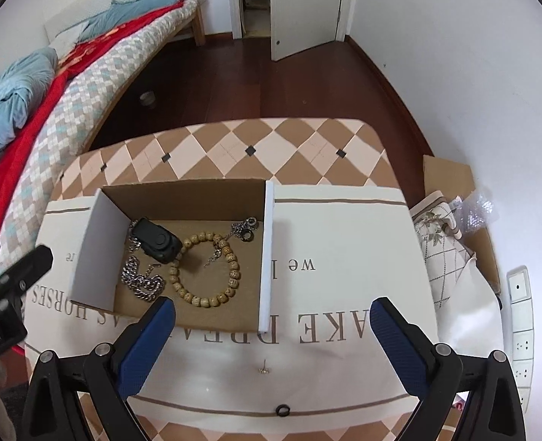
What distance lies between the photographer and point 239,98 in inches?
42.22

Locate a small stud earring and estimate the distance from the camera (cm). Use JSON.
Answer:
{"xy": [263, 370], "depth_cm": 18.4}

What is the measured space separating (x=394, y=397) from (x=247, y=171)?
307mm

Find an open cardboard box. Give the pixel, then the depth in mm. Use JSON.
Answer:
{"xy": [182, 201], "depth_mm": 222}

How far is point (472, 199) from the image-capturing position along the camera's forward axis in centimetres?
50.8

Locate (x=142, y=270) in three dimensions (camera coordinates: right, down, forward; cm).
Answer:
(-14.1, 5.3, 22.6)

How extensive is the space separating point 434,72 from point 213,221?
1.072 metres

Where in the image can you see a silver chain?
(142, 281)

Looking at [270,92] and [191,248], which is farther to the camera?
[270,92]

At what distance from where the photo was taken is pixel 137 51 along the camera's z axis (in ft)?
1.979

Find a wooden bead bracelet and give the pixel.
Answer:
[232, 274]

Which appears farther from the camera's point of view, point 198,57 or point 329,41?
point 329,41

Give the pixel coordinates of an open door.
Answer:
(304, 11)

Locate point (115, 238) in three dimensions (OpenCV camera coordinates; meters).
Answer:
(-0.174, 0.017, 0.220)

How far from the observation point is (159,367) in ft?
0.594

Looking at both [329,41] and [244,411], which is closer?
[244,411]

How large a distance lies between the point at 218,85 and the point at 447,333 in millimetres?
1456

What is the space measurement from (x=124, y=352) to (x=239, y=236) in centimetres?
18.6

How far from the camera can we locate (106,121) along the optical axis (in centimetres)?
107.1

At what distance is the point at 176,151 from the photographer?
0.303 meters

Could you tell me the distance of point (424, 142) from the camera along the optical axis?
847 millimetres

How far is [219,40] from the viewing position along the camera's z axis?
152.7cm

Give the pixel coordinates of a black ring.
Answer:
(282, 411)
